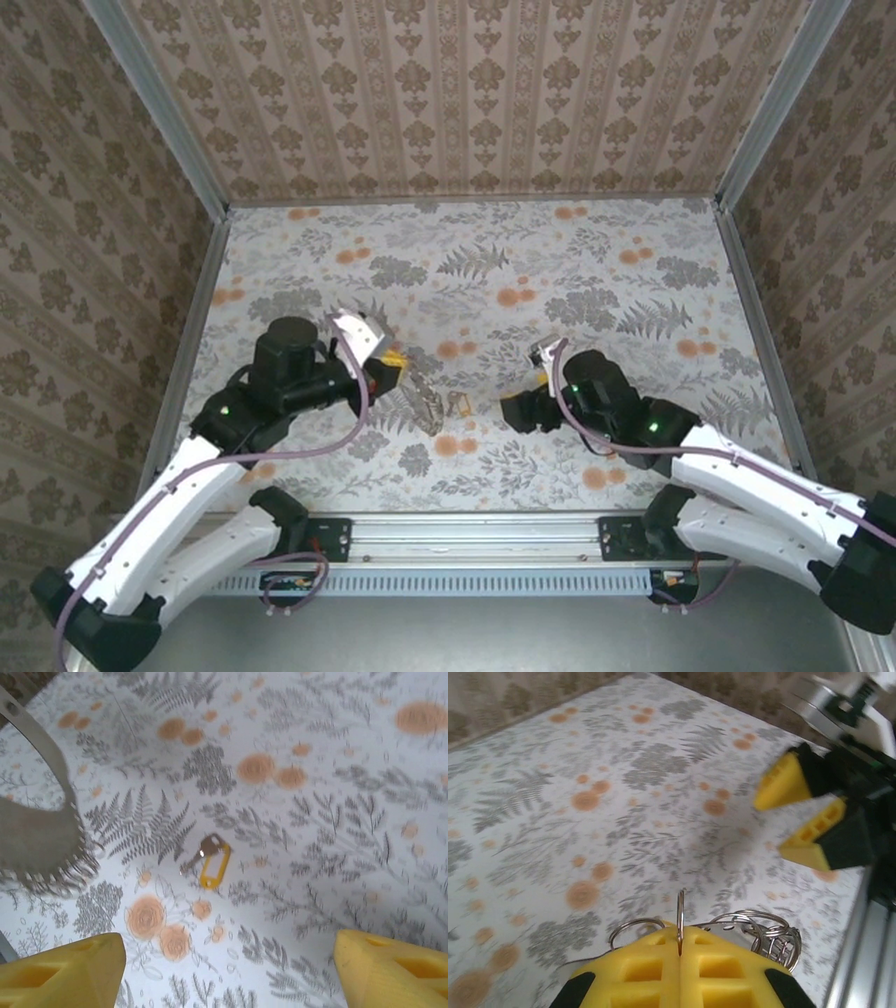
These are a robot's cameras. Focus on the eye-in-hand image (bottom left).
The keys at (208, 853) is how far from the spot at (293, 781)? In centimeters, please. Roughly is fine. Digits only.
12
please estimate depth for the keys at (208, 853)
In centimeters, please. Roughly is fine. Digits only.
28
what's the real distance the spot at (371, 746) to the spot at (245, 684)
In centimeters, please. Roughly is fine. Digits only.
19
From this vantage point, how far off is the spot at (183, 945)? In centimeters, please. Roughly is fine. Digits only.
24
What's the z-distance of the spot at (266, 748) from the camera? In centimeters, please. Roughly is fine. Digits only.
31
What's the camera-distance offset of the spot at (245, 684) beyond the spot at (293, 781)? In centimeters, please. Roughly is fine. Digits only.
9
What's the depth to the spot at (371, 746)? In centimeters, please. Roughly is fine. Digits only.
28
